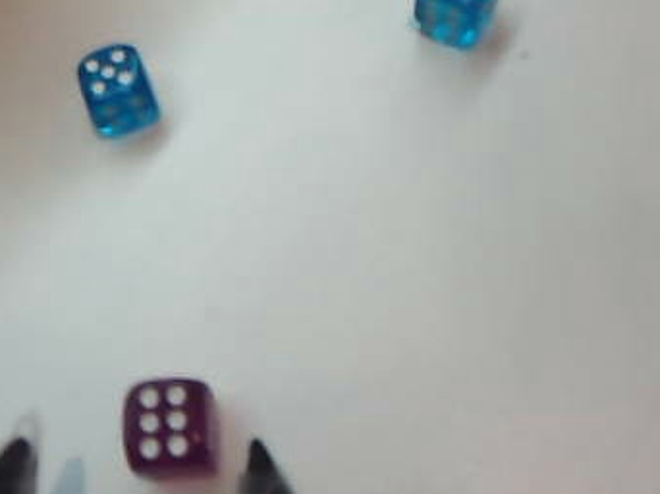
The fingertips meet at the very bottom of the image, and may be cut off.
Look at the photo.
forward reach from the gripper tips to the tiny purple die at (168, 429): 2 cm
